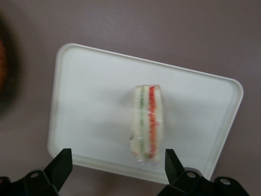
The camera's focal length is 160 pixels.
Operator question: is the tray at (90, 106) to the gripper's left in this view? Yes.
From the fingertips, how far forward (along the gripper axis) is the sandwich at (147, 122) (cm)? Reply in plain English. Along the gripper's pointing direction, the sandwich at (147, 122) lies ahead of the fingertips by 12.3 centimeters.
Which side of the fingers is the sandwich at (147, 122) on, and how far over (cm)? Reply in plain English. To line the gripper up with the sandwich at (147, 122), it needs to move 4.1 centimeters right.
How far forward until the jaws are level with the tray at (90, 106) (cm)? Reply in plain English. The tray at (90, 106) lies ahead of the gripper tips, along the gripper axis, by 18.5 centimeters.
